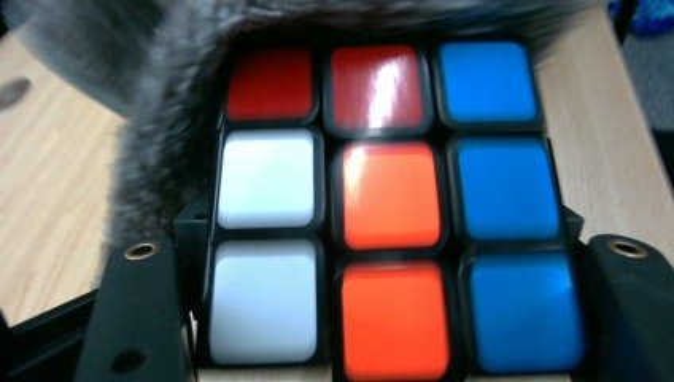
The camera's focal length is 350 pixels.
<question>Is it the spot at (183, 354) or the spot at (64, 222) that's closer to the camera?</question>
<answer>the spot at (183, 354)</answer>
<question>Would you say the colour-tiled puzzle cube near (382, 207) lies more than 0.1 meters from where the camera is? Write 1 for yes and 0 for no.</question>
<answer>0</answer>
<question>Tell me whether the spot at (30, 233) is closer to the camera than the spot at (336, 35). Write 1 for yes and 0 for no.</question>
<answer>0</answer>
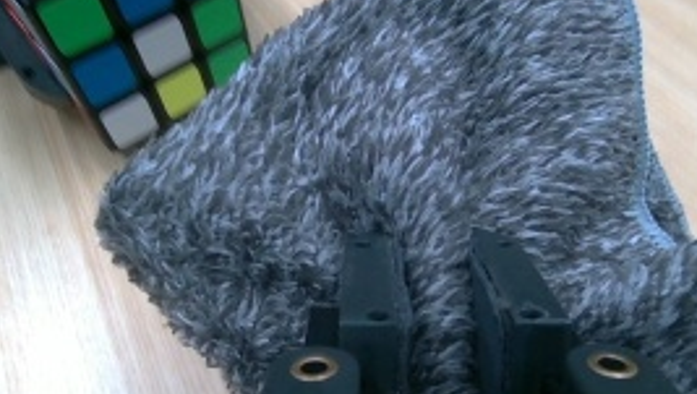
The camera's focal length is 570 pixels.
<question>Is it the cube near (121, 22) or the spot at (251, 241) that's closer to the camera?</question>
<answer>the spot at (251, 241)</answer>
<question>Would you say the spot at (630, 371) lies more than 0.08 meters from where the camera is? Write 1 for yes and 0 for no.</question>
<answer>0</answer>
<question>Tell me whether the spot at (664, 69) is closer to the camera than the spot at (612, 194). Write 1 for yes and 0 for no.</question>
<answer>0</answer>
